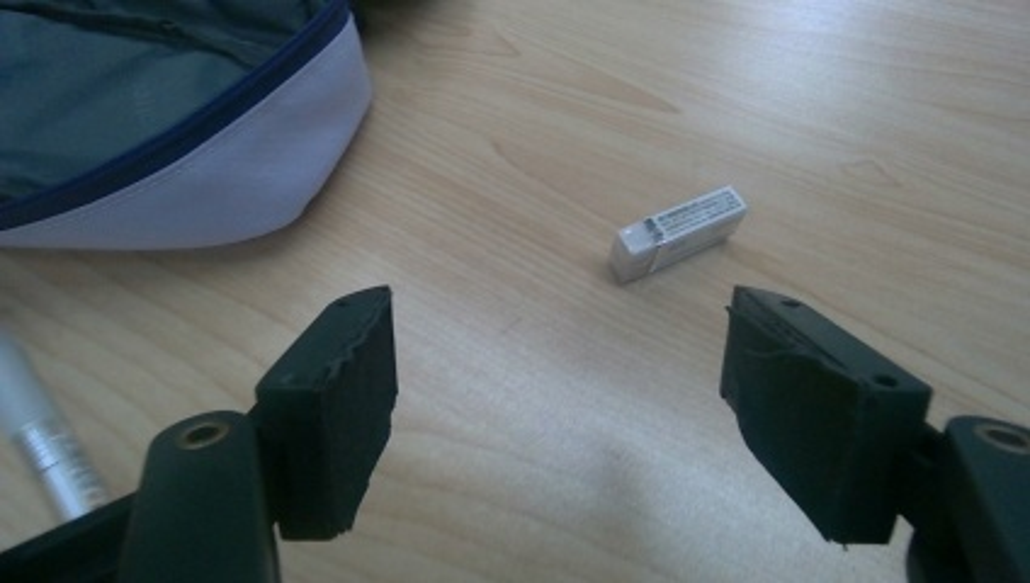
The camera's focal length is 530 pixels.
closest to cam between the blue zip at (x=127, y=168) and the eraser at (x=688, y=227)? The blue zip sits closer.
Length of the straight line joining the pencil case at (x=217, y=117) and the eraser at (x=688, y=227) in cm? About 14cm.
